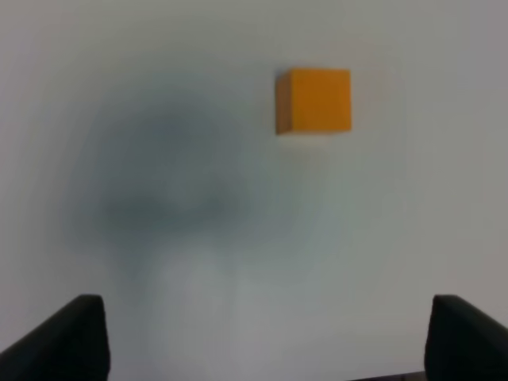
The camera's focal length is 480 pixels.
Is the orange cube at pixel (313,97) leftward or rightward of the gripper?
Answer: Right, I think.
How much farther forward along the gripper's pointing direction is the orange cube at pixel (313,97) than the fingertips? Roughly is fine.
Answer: Still 21 centimeters.
